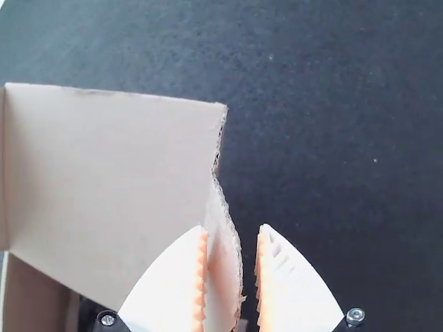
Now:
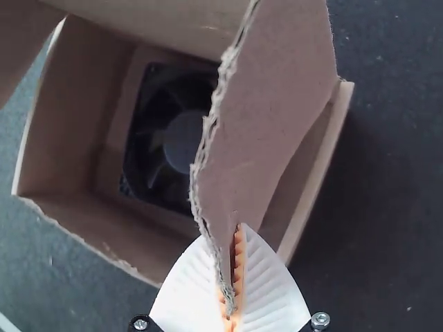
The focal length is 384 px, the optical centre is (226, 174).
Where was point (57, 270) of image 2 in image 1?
out of view
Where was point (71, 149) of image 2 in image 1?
out of view
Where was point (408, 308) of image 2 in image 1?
out of view
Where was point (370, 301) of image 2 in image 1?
out of view
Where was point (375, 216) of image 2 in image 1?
out of view
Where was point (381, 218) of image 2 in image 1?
out of view
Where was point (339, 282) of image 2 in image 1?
out of view
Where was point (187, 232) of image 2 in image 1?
out of view
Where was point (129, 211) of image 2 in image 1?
out of view
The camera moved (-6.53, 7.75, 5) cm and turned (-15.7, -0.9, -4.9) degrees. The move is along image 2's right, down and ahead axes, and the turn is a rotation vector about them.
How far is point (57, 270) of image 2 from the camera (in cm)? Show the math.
Match in image 1: out of view, so can't triangulate
Depth ≈ 31.7 cm
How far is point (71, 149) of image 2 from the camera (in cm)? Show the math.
Match in image 1: out of view, so can't triangulate
Depth ≈ 25.7 cm
